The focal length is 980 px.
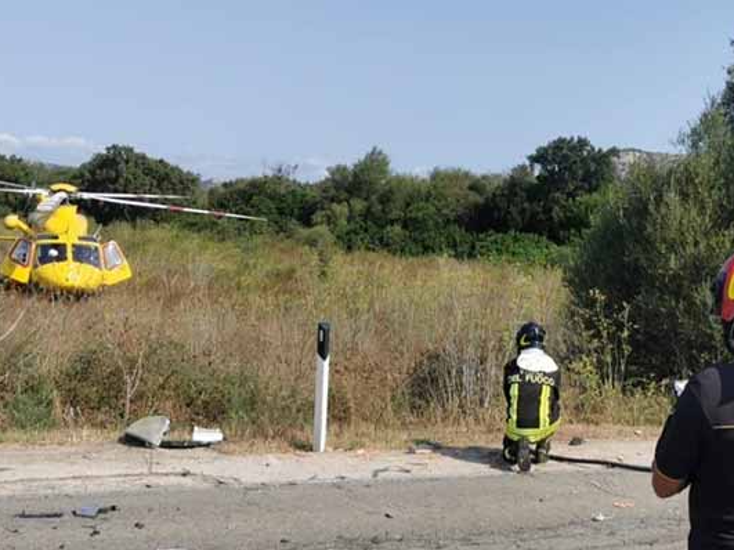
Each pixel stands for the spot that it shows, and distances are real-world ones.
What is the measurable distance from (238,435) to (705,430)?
304 inches

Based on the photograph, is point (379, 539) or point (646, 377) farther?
point (646, 377)

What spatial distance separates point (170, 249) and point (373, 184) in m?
23.5

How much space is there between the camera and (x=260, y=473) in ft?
27.9

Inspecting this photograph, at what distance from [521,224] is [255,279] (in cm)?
2805

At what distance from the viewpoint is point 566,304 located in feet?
45.8

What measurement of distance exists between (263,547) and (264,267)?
76.1 feet

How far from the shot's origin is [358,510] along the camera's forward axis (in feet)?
24.1

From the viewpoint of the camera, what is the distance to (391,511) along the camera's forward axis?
23.9 feet

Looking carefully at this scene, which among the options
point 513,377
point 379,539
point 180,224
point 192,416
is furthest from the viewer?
point 180,224

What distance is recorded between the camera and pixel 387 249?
49.3 metres

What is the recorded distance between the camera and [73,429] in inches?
415

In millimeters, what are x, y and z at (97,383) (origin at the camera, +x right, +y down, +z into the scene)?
(-3004, 1214, 11357)

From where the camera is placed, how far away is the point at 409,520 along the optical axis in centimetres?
708

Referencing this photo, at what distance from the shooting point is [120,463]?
8723mm

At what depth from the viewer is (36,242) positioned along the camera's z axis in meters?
23.0

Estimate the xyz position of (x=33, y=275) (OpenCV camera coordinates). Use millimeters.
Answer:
(-7315, 9, 22448)

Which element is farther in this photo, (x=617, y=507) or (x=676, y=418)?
(x=617, y=507)

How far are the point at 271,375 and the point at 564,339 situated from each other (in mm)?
4304

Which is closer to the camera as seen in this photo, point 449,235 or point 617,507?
point 617,507

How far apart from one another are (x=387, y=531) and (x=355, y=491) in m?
1.13

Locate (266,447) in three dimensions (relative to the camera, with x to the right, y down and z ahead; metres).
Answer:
(-0.95, 1.64, 9.53)

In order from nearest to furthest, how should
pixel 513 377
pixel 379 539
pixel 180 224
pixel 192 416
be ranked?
pixel 379 539
pixel 513 377
pixel 192 416
pixel 180 224
